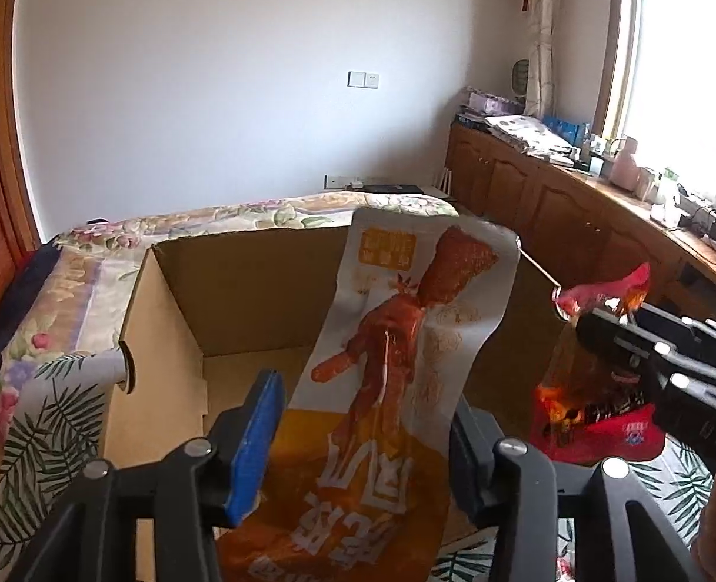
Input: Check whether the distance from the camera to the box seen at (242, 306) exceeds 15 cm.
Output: yes
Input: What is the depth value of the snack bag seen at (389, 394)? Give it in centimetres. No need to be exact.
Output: Roughly 11 cm from the viewpoint.
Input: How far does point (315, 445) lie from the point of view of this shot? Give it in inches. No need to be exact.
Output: Maybe 4 in.
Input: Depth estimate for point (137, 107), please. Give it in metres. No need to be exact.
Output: Around 1.39 m.
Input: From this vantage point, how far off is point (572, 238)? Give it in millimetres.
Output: Roughly 1315 mm.
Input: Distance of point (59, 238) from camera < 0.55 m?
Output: no
